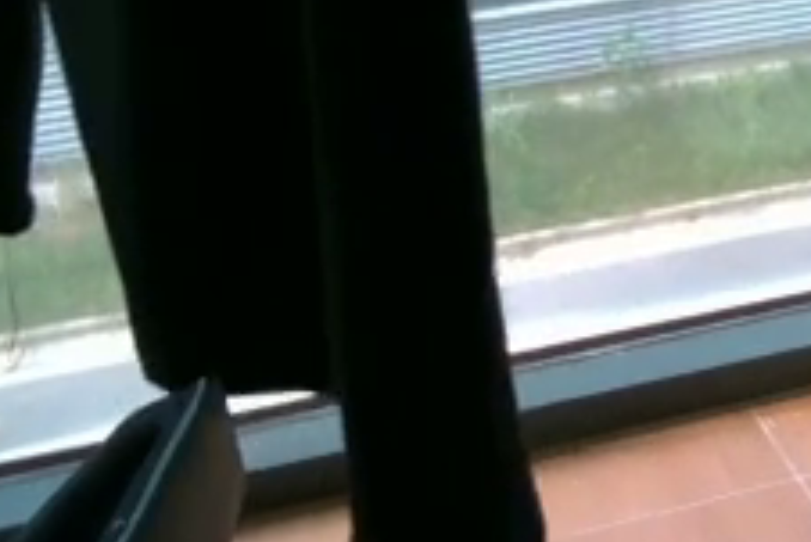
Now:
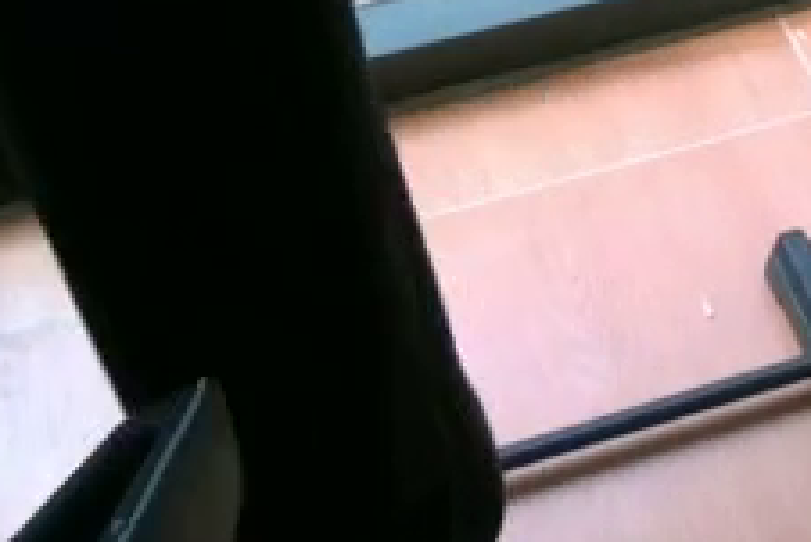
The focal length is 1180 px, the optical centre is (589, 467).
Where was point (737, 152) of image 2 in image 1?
[717, 512]
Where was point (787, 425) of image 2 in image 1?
out of view
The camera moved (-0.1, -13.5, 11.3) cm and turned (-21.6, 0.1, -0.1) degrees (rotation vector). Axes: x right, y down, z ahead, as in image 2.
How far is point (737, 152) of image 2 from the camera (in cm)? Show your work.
In image 1: (717, 512)
Lens distortion: small
Without the rotation = (717, 512) rotated by (21.6, -0.1, 0.1) degrees = (723, 51)
Parallax in y = 51 - 152 = -101 px
Pixels from centre = 51 - 467 = -416 px
Depth = (focal length * move down - pixels from centre * move ahead) / parallax = (1180 * (-13.5) - (-416) * 11.3) / (-101) = (-15930 - (-4700.8)) / (-101) = -11229.2 / (-101) = 111.2 cm
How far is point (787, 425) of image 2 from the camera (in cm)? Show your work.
In image 1: out of view, so can't triangulate
Estimated depth ~ 100.1 cm
